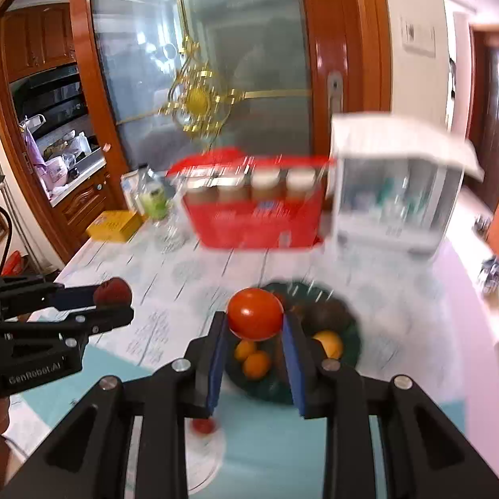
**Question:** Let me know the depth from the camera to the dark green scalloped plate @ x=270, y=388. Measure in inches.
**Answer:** Around 12.9 in.

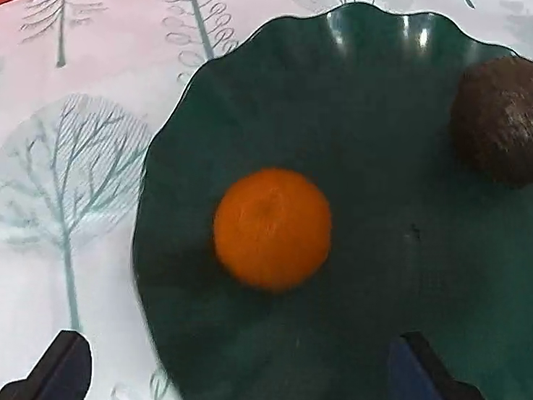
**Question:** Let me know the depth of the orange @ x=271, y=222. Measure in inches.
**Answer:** Around 6.3 in.

